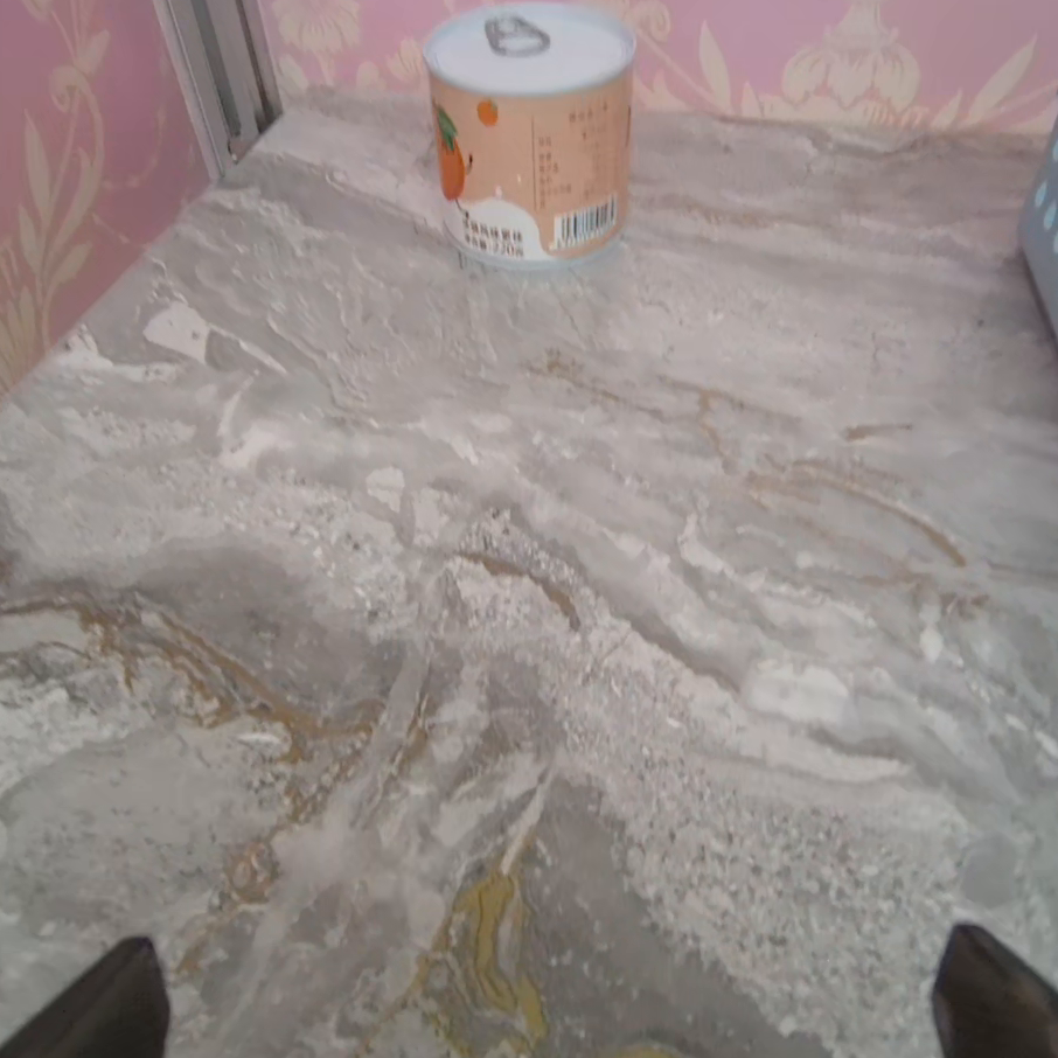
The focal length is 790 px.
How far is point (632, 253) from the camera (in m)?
0.311
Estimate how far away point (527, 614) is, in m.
0.200
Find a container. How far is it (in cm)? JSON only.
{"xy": [528, 63], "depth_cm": 27.3}
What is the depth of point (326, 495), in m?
0.228
